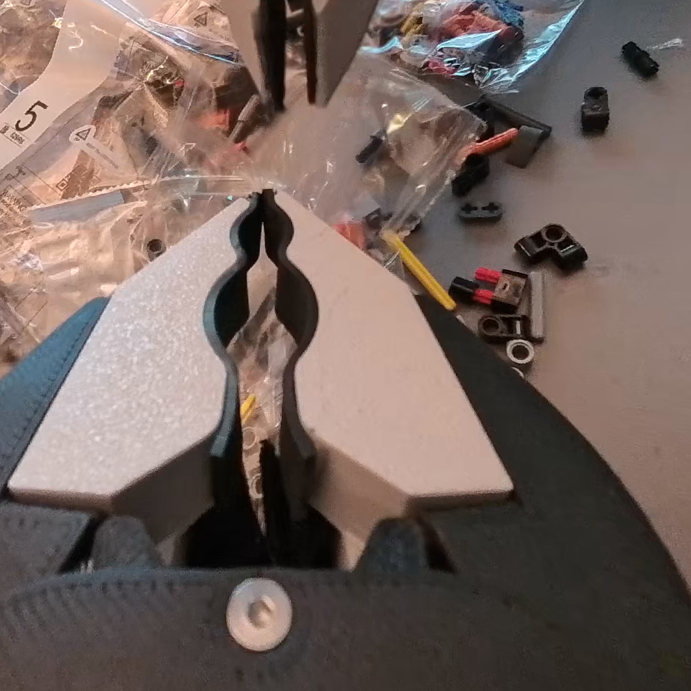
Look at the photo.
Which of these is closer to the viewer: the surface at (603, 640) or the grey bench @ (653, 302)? surface at (603, 640)
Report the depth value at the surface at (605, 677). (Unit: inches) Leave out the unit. 2.2
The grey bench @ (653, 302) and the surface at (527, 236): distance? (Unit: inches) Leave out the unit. 1.6
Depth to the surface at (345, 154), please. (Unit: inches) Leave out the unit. 8.8
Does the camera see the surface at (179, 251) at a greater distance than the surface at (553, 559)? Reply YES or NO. YES
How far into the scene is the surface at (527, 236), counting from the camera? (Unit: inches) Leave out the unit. 7.6
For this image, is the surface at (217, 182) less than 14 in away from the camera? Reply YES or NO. YES
